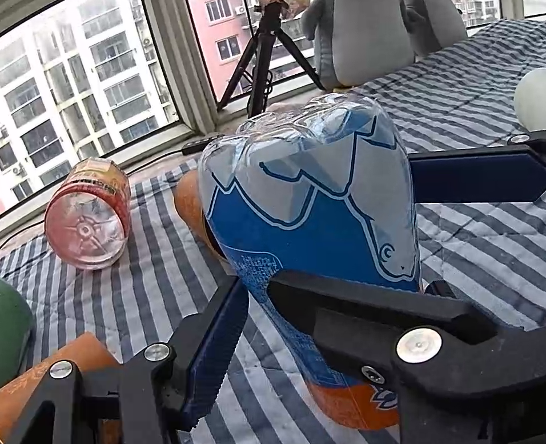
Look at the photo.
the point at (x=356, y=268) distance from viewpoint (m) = 0.091
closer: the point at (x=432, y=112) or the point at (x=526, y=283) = point at (x=526, y=283)
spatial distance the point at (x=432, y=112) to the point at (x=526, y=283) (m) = 0.279
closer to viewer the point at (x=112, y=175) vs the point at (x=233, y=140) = point at (x=233, y=140)
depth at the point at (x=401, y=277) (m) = 0.096
